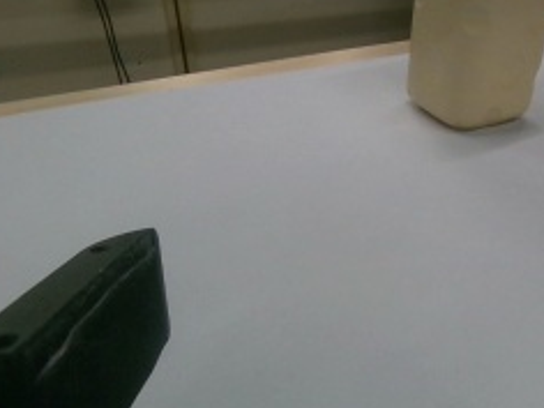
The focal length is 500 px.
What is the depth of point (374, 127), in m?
0.385
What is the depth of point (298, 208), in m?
0.295
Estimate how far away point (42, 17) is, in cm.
123.9
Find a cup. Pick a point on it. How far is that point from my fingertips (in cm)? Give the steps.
Where the fingertips would meet: at (391, 247), depth ≈ 11.4 cm
Cup: at (482, 17), depth ≈ 32.8 cm
Forward = object depth - fingertip depth = 32.8 - 11.4 = 21.4 cm
Right of the fingertips ≈ 7.9 cm
Down from the fingertips ≈ -13.8 cm
Distance = √(forward² + right² + down²) = √(21.4² + 7.9² + (-13.8)²) = 26.7 cm
